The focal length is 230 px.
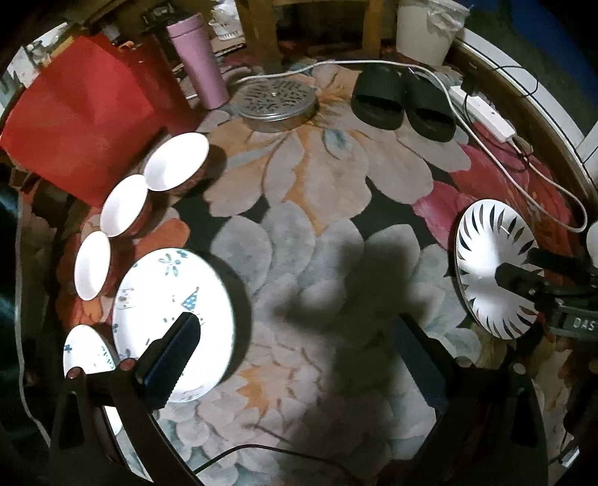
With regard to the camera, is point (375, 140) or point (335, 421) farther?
point (375, 140)

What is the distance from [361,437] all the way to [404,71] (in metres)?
0.699

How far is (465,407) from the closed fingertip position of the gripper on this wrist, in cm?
10.2

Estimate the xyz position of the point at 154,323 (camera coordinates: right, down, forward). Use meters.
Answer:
(-0.189, 0.097, 0.249)

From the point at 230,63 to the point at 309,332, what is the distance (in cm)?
69.5

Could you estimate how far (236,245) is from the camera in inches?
11.21

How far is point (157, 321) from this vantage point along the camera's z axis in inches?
9.81

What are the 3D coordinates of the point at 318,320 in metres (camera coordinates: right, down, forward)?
(0.022, 0.079, 0.246)

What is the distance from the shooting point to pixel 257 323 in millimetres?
250

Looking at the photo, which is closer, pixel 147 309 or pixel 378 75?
pixel 147 309

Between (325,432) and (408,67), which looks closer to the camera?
(325,432)

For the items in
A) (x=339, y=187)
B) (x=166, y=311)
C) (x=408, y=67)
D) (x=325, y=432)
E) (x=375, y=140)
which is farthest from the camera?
(x=408, y=67)

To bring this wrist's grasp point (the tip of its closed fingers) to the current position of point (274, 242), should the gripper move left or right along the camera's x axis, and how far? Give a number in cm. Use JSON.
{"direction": "left", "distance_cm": 2.8}

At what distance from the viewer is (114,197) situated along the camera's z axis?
28.9cm

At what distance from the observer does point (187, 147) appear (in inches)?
12.19

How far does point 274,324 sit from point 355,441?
0.175 m

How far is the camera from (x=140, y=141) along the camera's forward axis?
0.337 meters

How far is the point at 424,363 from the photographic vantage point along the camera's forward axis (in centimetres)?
7.2

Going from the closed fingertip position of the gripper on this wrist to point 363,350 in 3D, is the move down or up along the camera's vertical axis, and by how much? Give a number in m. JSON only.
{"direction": "down", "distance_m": 0.077}

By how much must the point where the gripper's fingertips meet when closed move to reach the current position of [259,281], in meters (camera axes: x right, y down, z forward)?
(-0.045, 0.003, 0.136)

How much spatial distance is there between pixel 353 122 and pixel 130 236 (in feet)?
1.383

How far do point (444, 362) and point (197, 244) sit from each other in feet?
0.978

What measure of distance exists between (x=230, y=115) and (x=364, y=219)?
32.4cm

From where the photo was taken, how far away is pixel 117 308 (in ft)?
0.758

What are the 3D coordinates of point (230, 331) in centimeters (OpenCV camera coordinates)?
(-6.8, 8.1, 21.2)

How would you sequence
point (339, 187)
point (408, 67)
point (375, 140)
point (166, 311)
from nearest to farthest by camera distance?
point (166, 311) → point (339, 187) → point (375, 140) → point (408, 67)

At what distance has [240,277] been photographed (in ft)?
0.886
